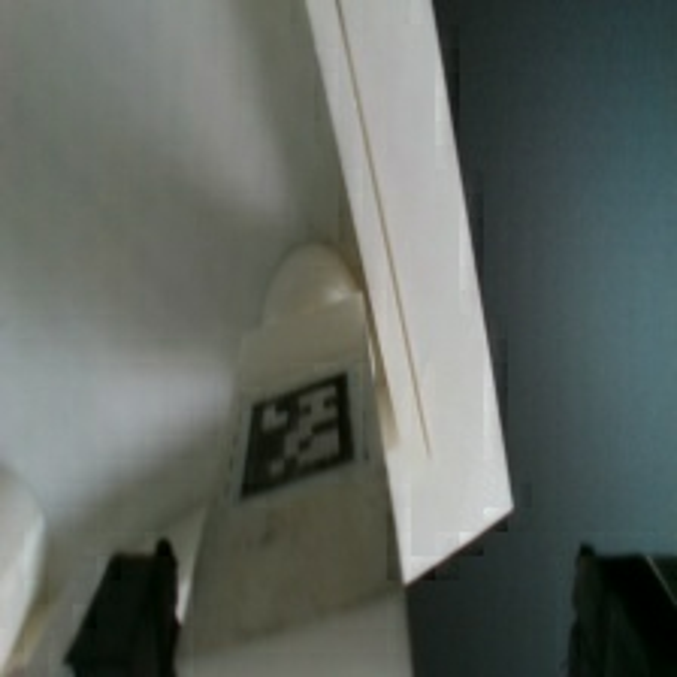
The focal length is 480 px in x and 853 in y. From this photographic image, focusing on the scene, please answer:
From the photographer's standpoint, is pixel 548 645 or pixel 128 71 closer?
pixel 128 71

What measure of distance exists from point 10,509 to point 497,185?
165mm

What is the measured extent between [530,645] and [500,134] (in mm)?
114

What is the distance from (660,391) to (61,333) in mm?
204

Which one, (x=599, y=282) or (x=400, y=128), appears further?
(x=599, y=282)

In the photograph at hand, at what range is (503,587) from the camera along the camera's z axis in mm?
183

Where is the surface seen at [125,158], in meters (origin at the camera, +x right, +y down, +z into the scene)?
(-0.064, -0.029, 0.141)

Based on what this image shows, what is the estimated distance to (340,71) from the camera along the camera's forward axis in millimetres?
116

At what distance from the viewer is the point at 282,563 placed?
0.076m

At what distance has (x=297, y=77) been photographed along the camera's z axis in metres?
0.140

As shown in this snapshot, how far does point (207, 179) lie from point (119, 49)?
31 millimetres

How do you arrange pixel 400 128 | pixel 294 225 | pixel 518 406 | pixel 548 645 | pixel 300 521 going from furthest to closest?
pixel 548 645
pixel 518 406
pixel 294 225
pixel 400 128
pixel 300 521

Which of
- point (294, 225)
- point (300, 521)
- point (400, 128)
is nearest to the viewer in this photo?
point (300, 521)

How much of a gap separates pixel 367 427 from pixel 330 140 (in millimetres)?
70

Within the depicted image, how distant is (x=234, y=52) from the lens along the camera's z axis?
5.43 inches

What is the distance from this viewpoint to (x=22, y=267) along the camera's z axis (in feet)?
0.475

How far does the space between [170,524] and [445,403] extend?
0.096 m

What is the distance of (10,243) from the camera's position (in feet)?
0.470

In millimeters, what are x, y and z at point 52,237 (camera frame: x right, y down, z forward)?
(-87, -16, 144)

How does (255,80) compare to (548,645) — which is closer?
(255,80)

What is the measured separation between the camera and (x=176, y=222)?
0.478ft

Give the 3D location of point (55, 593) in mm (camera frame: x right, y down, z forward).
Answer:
(-99, 51, 166)

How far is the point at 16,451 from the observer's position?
155 mm
